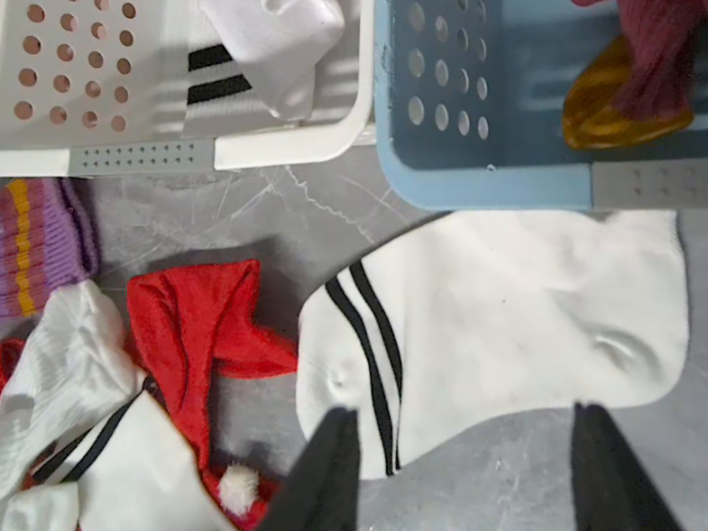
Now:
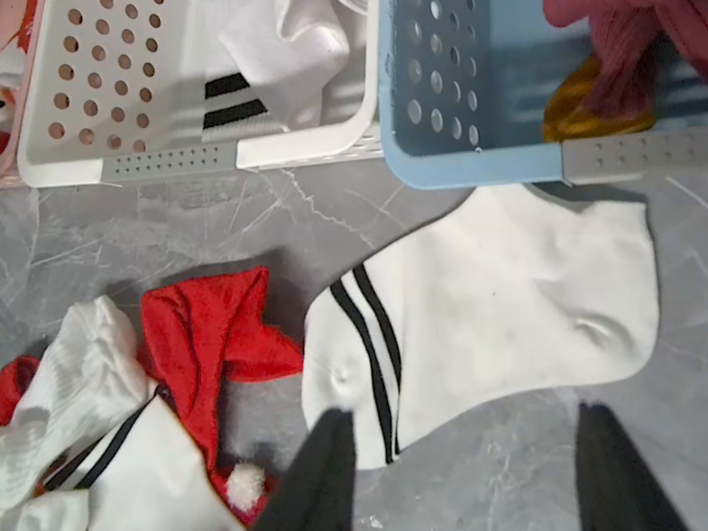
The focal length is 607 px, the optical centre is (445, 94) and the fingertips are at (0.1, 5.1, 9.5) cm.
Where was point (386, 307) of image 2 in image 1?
[386, 309]
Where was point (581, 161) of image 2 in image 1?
[614, 190]
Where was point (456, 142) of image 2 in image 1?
[464, 142]
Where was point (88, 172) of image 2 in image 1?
[55, 163]
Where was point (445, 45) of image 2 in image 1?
[451, 27]
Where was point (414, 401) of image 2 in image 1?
[416, 412]
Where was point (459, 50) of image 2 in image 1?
[467, 31]
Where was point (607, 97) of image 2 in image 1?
[640, 96]
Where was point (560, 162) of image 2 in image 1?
[589, 189]
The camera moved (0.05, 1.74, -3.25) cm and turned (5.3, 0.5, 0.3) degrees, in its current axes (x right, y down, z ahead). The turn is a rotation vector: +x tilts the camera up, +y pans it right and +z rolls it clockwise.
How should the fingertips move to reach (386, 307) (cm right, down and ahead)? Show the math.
In image 1: (386, 309)
Lens distortion: small
Without the rotation = (386, 309) rotated by (-5.3, -0.5, -0.3) degrees = (380, 375)
Disparity in y = 375 - 307 = 68 px
Pixels from centre = 375 - 94 = 281 px
Depth = (focal length * move down - pixels from centre * move ahead) / disparity = (607 * 1.74 - 281 * (-3.25)) / 68 = (1056.18 - (-913.25)) / 68 = 1969.43 / 68 = 29.0 cm
Right of the camera: about -2.9 cm
Down from the camera: about 9.6 cm
From the fingertips = (right, down, depth) - fingertips = (-2.9, 9.6, 29.0) - (0.1, 5.1, 9.5) = (-3.0, 4.5, 19.5) cm
Between the fingers? no
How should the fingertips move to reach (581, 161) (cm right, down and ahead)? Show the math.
In image 1: (614, 190)
Lens distortion: small
Without the rotation = (614, 190) rotated by (-5.3, -0.5, -0.3) degrees = (612, 247)
Disparity in y = 247 - 161 = 86 px
Pixels from centre = 247 - 94 = 153 px
Depth = (focal length * move down - pixels from centre * move ahead) / disparity = (607 * 1.74 - 153 * (-3.25)) / 86 = (1056.18 - (-497.25)) / 86 = 1553.43 / 86 = 18.1 cm
Right of the camera = (x - centre x) * depth / focal length = (581 - 445) * 18.1 / 607 = 4.1 cm
Down from the camera = (y - centre y) * depth / focal length = (161 - 94) * 18.1 / 607 = 2.0 cm
From the fingertips = (right, down, depth) - fingertips = (4.1, 2.0, 18.1) - (0.1, 5.1, 9.5) = (4.0, -3.1, 8.6) cm
Between the fingers? no
